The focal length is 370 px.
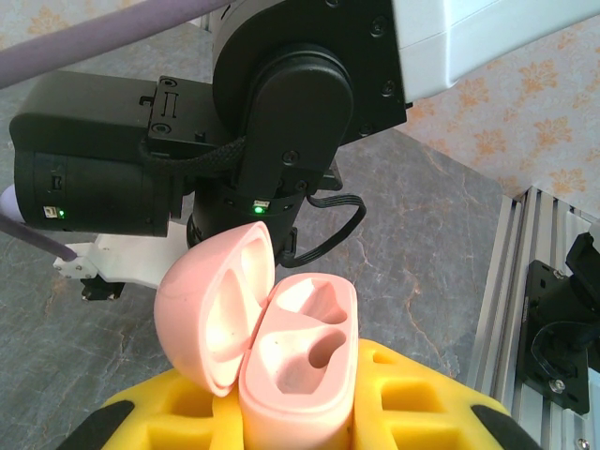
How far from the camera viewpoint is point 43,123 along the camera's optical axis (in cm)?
13.5

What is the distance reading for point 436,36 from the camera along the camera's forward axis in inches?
4.75

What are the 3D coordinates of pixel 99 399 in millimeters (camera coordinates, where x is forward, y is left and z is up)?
(269, 144, -128)

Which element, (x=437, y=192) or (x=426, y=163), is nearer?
(x=437, y=192)

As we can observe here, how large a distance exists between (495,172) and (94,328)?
0.681m

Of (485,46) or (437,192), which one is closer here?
(485,46)

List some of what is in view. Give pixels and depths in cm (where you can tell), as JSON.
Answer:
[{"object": "pink case", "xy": [298, 361], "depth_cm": 7.3}, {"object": "lid", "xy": [208, 314]}]

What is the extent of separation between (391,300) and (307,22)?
0.340m

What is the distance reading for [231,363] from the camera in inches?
2.55

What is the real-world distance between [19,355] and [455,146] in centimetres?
70.2

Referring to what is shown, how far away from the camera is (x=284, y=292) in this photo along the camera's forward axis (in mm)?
88

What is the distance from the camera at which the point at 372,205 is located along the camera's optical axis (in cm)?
50.6

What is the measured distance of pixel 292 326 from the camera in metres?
0.076

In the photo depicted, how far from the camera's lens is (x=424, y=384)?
6.8 cm

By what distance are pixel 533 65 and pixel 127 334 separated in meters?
0.664

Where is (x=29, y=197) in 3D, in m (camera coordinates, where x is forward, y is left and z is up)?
(0.147, 0.107, 0.011)

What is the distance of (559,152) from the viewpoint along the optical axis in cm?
61.1

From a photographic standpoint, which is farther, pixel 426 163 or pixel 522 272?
pixel 426 163
